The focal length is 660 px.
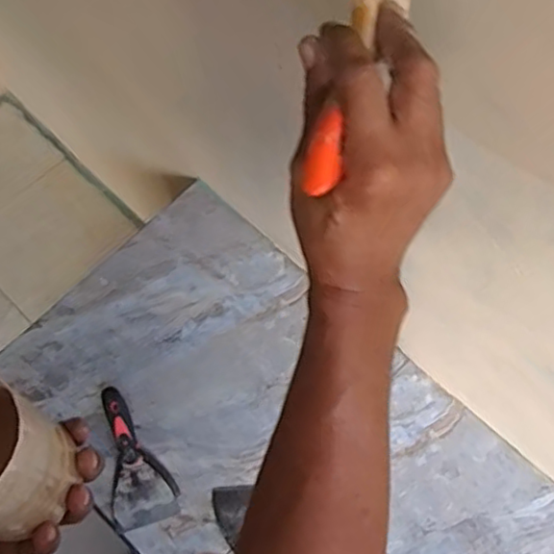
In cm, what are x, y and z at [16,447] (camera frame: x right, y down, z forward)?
(-13.6, 8.9, 34.3)

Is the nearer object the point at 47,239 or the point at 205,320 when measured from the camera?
the point at 205,320

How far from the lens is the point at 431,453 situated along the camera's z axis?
948 millimetres

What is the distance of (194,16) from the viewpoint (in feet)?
5.682

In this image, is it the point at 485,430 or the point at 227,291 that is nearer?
the point at 485,430

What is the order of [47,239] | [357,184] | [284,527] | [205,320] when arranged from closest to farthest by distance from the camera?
[357,184]
[284,527]
[205,320]
[47,239]

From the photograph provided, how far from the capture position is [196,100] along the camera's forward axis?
1845mm

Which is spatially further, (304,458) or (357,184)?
(304,458)

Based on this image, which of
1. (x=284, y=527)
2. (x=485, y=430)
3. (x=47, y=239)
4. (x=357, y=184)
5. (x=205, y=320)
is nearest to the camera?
(x=357, y=184)

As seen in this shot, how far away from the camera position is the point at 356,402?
35.9 centimetres

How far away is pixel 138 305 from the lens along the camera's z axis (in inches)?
42.21

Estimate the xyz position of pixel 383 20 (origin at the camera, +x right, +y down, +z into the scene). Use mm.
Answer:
(57, -135, 357)

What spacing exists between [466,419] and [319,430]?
0.678m

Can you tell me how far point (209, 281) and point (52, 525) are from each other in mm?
687

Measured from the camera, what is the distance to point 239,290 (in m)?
1.082

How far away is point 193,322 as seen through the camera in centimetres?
105.9

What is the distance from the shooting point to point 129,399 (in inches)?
39.54

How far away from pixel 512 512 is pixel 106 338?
67.4 cm

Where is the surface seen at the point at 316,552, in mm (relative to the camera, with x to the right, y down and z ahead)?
(21, 147, 340)

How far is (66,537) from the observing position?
1.337m

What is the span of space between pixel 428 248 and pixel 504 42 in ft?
0.775

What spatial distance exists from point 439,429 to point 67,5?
1.399 meters

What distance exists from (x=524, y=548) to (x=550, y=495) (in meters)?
0.087
